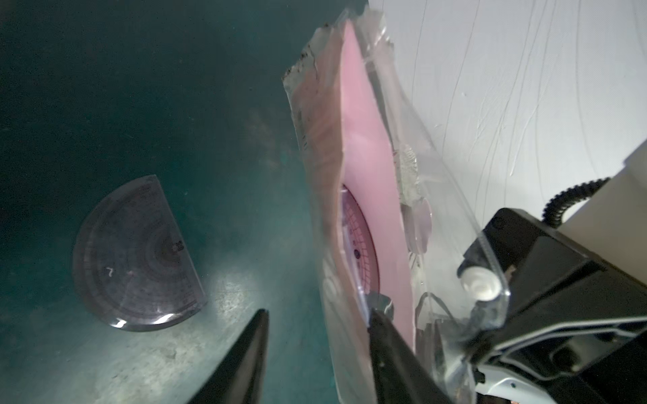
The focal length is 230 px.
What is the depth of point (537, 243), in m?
0.124
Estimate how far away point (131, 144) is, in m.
0.143
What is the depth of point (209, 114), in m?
0.185
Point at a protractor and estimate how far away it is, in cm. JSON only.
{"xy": [137, 255], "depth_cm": 14.2}
